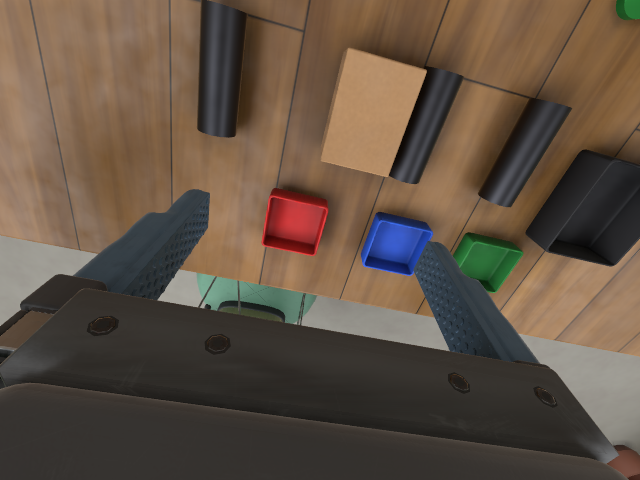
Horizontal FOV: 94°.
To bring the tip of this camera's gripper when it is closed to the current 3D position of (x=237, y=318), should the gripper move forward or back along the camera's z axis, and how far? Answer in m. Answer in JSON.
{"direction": "back", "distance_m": 0.089}

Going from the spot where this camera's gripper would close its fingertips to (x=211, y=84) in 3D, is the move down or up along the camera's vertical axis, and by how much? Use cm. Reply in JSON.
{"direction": "up", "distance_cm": 15.7}

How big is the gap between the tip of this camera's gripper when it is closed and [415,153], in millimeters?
238

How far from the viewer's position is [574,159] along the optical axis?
0.38m

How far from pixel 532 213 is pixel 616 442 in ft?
10.13

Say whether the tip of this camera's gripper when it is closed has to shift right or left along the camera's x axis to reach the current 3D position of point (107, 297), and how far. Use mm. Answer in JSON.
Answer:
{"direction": "left", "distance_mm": 42}

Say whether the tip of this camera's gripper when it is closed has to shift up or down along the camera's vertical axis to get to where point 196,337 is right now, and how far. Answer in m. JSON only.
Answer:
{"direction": "down", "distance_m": 0.022}

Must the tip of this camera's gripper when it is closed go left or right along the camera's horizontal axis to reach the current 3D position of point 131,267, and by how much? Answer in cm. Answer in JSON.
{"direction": "left", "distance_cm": 5.5}

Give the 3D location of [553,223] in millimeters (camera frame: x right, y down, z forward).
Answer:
(311, -22, 395)

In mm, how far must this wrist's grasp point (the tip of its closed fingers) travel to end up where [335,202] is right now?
271

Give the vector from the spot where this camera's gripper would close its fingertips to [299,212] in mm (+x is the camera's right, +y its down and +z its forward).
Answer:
(-29, -36, 269)

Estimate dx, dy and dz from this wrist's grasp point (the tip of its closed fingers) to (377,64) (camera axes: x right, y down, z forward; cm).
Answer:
(5.5, -16.4, 12.9)

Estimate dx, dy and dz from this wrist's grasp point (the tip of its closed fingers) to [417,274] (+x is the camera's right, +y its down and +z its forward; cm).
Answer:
(5.2, 2.1, 0.5)

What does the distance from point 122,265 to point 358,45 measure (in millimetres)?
340

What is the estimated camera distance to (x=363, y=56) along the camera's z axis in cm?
27.8

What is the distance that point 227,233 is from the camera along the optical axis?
445 mm

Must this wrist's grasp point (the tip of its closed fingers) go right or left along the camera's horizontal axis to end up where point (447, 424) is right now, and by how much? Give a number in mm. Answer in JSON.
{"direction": "right", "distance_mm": 24}

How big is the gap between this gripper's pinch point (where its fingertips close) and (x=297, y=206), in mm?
270

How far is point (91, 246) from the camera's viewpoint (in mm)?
457

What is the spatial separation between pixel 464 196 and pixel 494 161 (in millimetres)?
56
